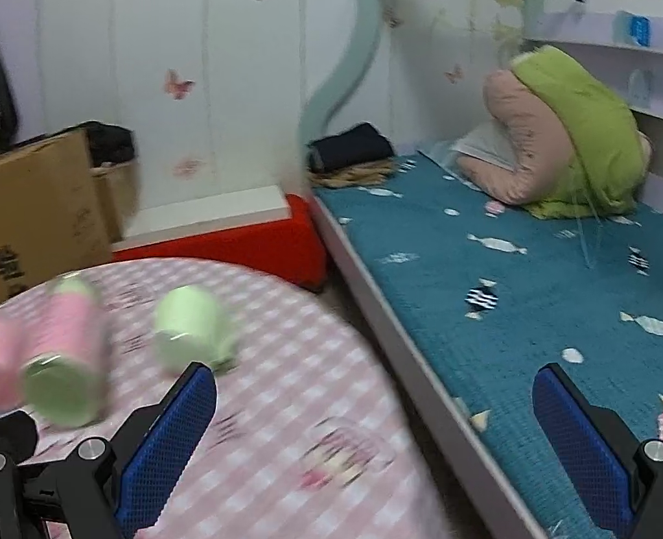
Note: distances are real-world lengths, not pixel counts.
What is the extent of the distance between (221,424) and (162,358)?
0.075 metres

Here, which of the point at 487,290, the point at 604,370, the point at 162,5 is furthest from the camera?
the point at 162,5

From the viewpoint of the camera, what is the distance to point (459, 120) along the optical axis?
1767mm

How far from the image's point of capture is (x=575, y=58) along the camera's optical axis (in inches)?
53.16

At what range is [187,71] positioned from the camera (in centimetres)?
139.7

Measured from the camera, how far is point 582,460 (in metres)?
0.071

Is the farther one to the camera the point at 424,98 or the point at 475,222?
the point at 424,98

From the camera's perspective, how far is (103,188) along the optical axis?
1208mm

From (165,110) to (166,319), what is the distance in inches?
57.59

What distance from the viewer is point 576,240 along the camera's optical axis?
1028 mm

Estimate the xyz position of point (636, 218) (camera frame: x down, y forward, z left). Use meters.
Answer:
(-0.177, 1.122, -1.083)

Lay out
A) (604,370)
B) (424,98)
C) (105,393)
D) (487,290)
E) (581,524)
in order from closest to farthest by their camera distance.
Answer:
(105,393) → (581,524) → (604,370) → (487,290) → (424,98)

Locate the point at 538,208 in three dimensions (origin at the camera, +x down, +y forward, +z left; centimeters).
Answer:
(-20.1, 119.3, -68.5)

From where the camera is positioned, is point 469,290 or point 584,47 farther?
point 584,47

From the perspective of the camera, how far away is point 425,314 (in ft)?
2.650

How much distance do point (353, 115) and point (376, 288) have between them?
995 millimetres

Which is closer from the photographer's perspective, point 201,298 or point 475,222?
point 201,298

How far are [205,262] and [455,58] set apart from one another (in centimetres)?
165.9

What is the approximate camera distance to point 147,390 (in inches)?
11.25

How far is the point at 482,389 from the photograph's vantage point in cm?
61.4

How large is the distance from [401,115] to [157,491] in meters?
1.821

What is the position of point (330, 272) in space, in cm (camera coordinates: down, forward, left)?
(1.4, 171.1, 0.6)

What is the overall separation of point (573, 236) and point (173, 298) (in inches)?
45.30
